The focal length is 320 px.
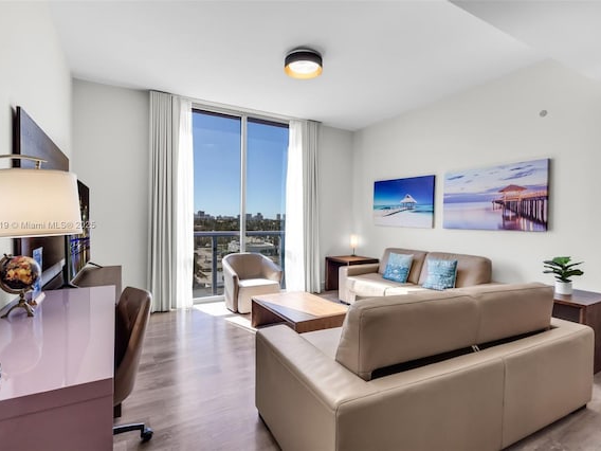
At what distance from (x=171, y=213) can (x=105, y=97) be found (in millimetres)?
1585

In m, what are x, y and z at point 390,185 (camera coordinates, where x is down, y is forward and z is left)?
(-0.61, 5.01, -1.40)

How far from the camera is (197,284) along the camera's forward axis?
463cm

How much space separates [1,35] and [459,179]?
13.8ft

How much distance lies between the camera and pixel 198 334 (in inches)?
134

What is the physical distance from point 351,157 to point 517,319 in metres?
4.48

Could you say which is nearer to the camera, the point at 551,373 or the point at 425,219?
the point at 551,373

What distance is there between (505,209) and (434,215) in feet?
3.08

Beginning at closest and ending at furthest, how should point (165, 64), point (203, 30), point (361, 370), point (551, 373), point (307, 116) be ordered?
point (361, 370) → point (551, 373) → point (203, 30) → point (165, 64) → point (307, 116)

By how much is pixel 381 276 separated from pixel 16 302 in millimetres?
3907

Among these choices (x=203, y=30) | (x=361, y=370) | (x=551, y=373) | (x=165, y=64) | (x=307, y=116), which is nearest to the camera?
(x=361, y=370)

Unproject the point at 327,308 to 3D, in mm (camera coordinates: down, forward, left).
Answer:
(798, 3093, -259)

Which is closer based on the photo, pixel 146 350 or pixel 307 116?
pixel 146 350

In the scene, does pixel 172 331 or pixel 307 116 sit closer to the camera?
pixel 172 331

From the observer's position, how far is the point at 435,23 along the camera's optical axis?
8.57 ft

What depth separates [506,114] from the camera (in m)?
3.56

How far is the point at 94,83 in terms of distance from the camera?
3.84 meters

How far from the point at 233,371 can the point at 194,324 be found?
1.28 meters

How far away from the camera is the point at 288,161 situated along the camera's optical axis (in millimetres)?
5284

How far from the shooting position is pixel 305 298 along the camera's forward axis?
349 cm

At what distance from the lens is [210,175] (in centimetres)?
470

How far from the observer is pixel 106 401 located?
33.8 inches

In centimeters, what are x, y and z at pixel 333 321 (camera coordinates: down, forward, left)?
(85, 286, -30)
